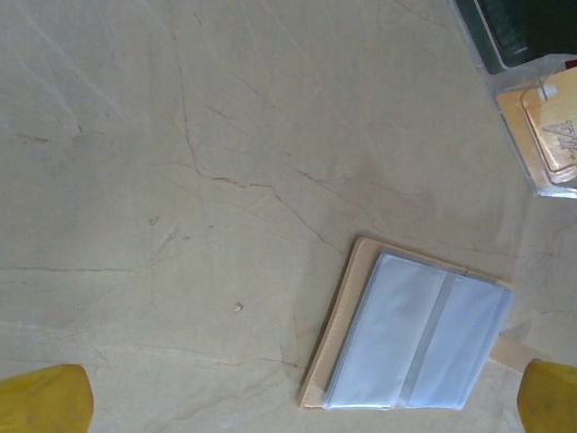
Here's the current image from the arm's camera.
[request] Out of pixel <387, 317> and pixel <221, 399>, which is closer in?
[reply] pixel <221, 399>
[request] Quick one: how much further out is pixel <368, 17> than the table located at <176, 126> in centimetres?
[reply] 3.1
[request] Between the table located at <176, 126> and pixel <146, 149>, what's the distance in centimetres?
[reply] 1.5
[request] What's the z-distance of pixel <146, 149> from the camera in centimetres?
[reply] 17.2
[request] What's the 3D distance pixel <475, 331> to pixel <387, 317> in centimetres?
[reply] 8.3
[request] For pixel <195, 4> and pixel <331, 44>, which is farther from the camera?
[reply] pixel <331, 44>
[request] Can you tell how far pixel <475, 331> is from the camera in centimetres?
[reply] 29.4
